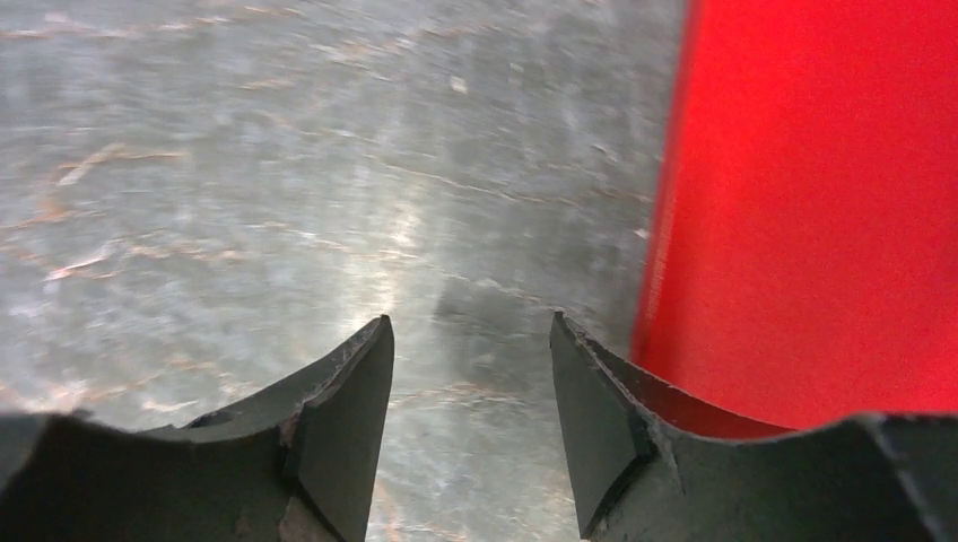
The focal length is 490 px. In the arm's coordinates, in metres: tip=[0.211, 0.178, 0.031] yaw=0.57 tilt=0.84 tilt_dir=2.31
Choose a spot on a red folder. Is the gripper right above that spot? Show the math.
Red folder: at (813, 203)
Where the gripper would land: (484, 316)
Error right in the image ~ 0.104 m
Error up in the image ~ 0.038 m
Image right, in the arm's axes = (cos(yaw), sin(yaw)) = (cos(0.57), sin(0.57)) = (0.842, 0.540)
Image up, in the arm's axes = (-sin(yaw), cos(yaw)) = (-0.540, 0.842)
Move = error right * image right + error up * image up = 0.104 * (0.842, 0.540) + 0.038 * (-0.540, 0.842) = (0.067, 0.088) m
Goal = tip + move = (0.211, 0.178) + (0.067, 0.088) = (0.278, 0.266) m
Distance to move = sqrt(0.067**2 + 0.088**2) = 0.111 m
Lined up (within 0.02 m)? 0.111 >= 0.02, so no
